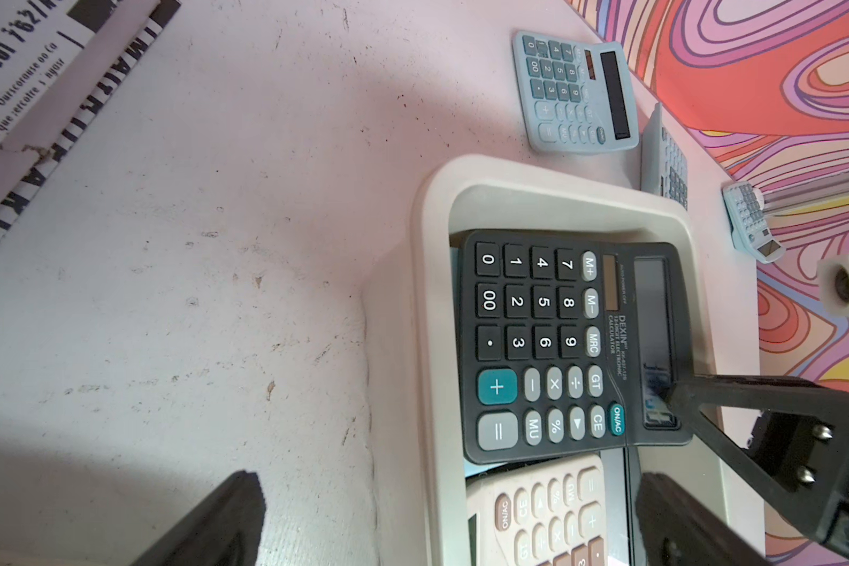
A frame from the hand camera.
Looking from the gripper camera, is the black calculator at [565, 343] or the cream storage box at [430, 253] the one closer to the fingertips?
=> The cream storage box
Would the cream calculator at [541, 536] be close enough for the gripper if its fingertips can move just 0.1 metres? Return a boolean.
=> False
